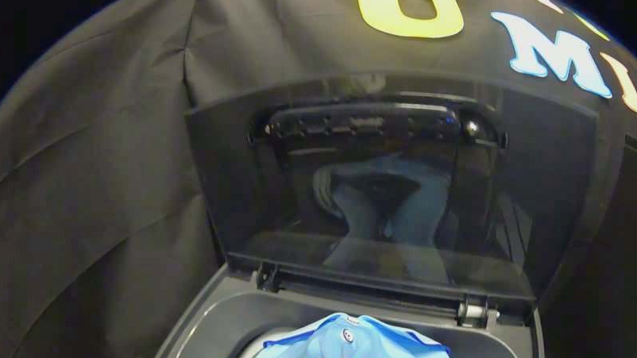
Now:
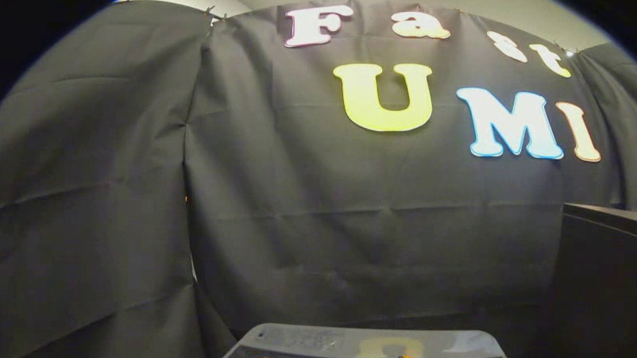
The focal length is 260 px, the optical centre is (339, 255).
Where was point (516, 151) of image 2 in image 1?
[561, 76]
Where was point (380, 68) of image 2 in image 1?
out of view
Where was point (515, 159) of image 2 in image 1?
[560, 82]
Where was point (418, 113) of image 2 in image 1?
[447, 23]
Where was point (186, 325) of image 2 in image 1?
[199, 239]
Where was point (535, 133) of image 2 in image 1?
[581, 67]
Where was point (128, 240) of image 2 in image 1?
[132, 164]
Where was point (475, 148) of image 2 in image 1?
[516, 64]
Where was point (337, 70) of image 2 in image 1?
out of view
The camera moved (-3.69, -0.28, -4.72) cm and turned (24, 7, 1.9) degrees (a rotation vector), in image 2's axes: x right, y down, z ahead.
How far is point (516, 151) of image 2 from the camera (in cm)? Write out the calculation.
Same point in image 1: (561, 76)
Lens distortion: too large to triangulate
Depth ≈ 63.1 cm
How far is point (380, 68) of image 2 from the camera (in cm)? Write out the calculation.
Same point in image 1: out of view, so can't triangulate
Depth ≈ 64.0 cm
